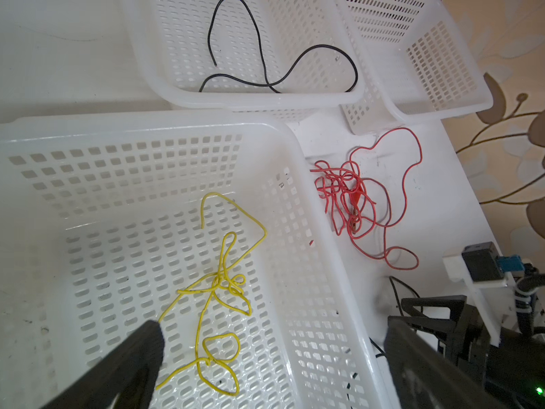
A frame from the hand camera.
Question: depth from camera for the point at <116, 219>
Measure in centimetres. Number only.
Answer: 23.4

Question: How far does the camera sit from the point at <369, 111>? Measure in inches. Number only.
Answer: 14.0

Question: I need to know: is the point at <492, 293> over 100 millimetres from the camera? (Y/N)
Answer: Y

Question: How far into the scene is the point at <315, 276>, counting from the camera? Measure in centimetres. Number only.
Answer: 22.3

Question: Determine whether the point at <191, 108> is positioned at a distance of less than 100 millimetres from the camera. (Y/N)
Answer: N

